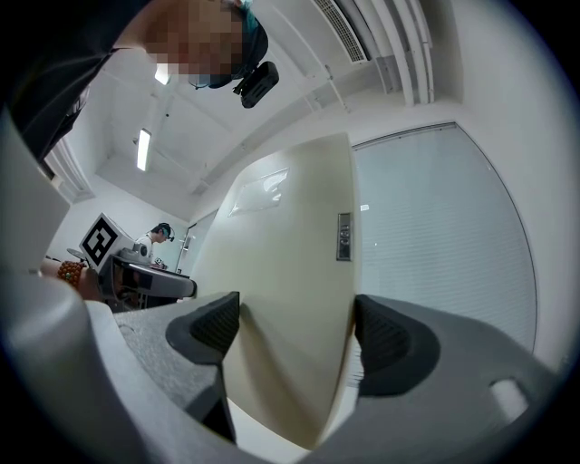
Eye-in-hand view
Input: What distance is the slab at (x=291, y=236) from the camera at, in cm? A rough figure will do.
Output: 10 cm
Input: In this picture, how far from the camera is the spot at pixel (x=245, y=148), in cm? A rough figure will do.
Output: 215 cm
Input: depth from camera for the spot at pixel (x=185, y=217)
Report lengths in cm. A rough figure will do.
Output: 308 cm
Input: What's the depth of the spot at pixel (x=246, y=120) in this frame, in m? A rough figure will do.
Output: 1.68 m
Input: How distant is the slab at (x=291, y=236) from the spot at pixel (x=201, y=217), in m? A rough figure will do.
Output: 3.08 m
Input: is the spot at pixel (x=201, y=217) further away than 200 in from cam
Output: no
